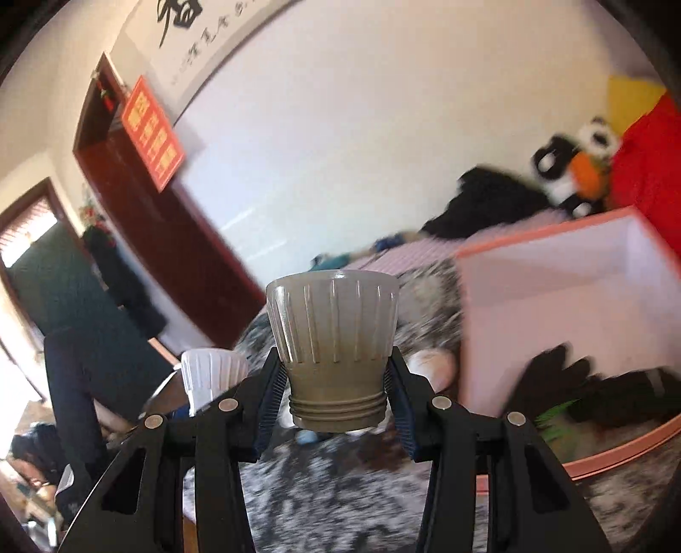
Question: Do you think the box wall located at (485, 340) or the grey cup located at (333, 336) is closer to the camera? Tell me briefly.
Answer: The grey cup, by the look of it.

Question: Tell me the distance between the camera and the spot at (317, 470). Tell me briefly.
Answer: The camera is 13.0 in from the spot at (317, 470).

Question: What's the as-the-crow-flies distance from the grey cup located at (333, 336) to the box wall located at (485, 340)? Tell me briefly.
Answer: Close to 13.7 in.

